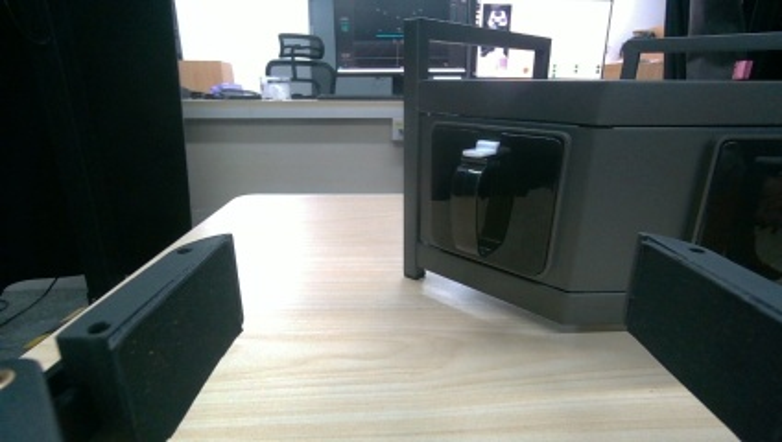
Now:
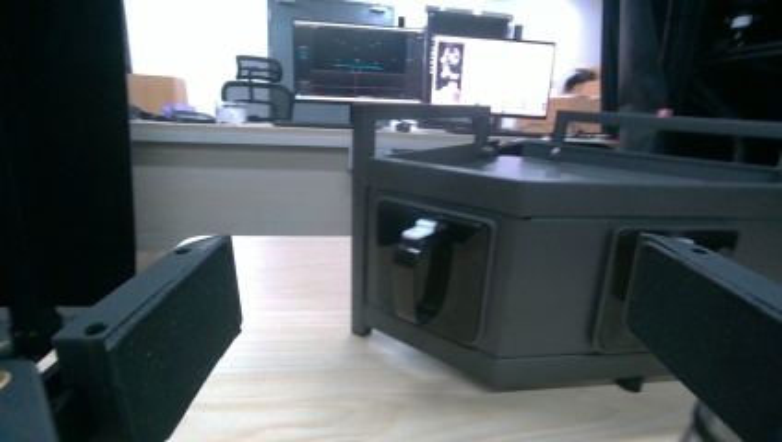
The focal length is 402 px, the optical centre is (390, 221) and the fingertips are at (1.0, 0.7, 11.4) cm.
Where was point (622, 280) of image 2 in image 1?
[723, 200]
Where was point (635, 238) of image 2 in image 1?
[741, 150]
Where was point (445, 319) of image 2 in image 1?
[509, 251]
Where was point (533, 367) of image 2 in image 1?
[610, 303]
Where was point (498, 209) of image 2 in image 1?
[572, 119]
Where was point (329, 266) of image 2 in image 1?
[378, 218]
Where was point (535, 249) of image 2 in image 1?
[614, 164]
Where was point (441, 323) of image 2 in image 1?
[504, 256]
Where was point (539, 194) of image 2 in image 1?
[622, 98]
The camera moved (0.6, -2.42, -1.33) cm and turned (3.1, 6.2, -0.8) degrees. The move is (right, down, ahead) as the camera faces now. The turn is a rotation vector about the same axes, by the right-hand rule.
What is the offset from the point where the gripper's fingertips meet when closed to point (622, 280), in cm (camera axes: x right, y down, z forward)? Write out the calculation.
Match in image 1: (723, 200)
Lens distortion: small
With the camera's turn undone = (723, 200) rotated by (-3.1, -6.2, 0.8) degrees = (655, 227)
Shift in y = 227 - 280 = -53 px
Pixels from centre = 227 - 221 = 6 px
Depth = (focal length * move down - pixels from centre * move ahead) / shift = (402 * (-2.42) - 6 * (-1.33)) / (-53) = (-972.84 - (-7.98)) / (-53) = -964.86 / (-53) = 18.2 cm
Right of the camera = (x - centre x) * depth / focal length = (622 - 390) * 18.2 / 402 = 10.5 cm
Down from the camera = (y - centre y) * depth / focal length = (280 - 221) * 18.2 / 402 = 2.7 cm
Offset = (right, down, depth) - fingertips = (10.5, 2.7, 18.2) - (1.0, 0.7, 11.4) = (9.5, 2.0, 6.8) cm
Between the fingers? no
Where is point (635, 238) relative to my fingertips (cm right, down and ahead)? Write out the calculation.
Match in image 1: (741, 150)
Lens distortion: small
With the camera's turn undone = (741, 150) rotated by (-3.1, -6.2, 0.8) degrees = (669, 181)
Shift in y = 181 - 238 = -57 px
Pixels from centre = 181 - 221 = -40 px
Depth = (focal length * move down - pixels from centre * move ahead) / shift = (402 * (-2.42) - (-40) * (-1.33)) / (-57) = (-972.84 - 53.2) / (-57) = -1026.04 / (-57) = 18.0 cm
Right of the camera = (x - centre x) * depth / focal length = (635 - 390) * 18.0 / 402 = 11.0 cm
Down from the camera = (y - centre y) * depth / focal length = (238 - 221) * 18.0 / 402 = 0.8 cm
Offset = (right, down, depth) - fingertips = (11.0, 0.8, 18.0) - (1.0, 0.7, 11.4) = (10.0, 0.1, 6.6) cm
Between the fingers? no
